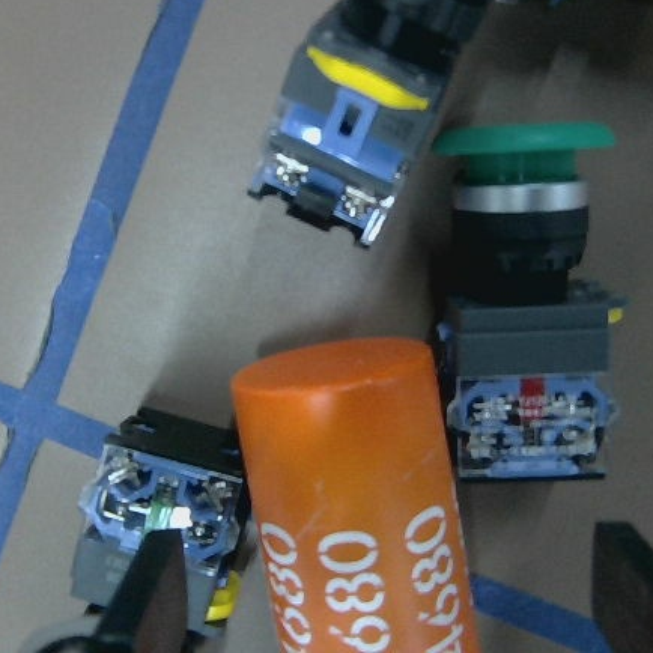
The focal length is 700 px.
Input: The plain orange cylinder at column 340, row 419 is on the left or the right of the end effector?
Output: left
